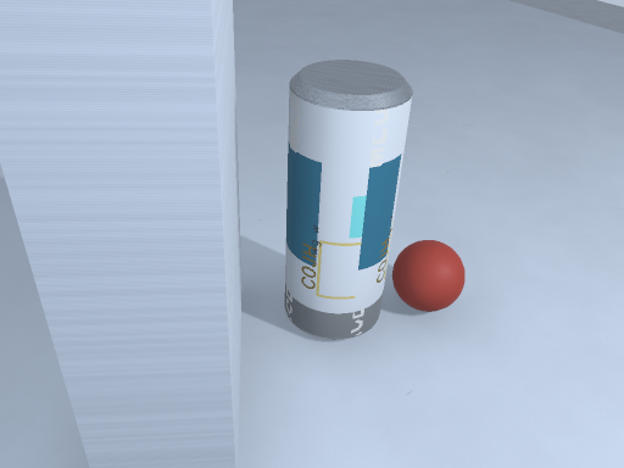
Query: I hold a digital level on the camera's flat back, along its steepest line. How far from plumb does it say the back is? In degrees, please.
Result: 34
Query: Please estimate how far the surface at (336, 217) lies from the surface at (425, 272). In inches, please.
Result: 2.8
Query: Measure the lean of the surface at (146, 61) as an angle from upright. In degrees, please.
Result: 0
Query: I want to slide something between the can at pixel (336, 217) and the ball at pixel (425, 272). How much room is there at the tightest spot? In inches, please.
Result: 0.3
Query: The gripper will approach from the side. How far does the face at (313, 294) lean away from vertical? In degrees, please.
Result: 0
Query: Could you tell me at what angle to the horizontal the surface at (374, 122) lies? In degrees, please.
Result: 90
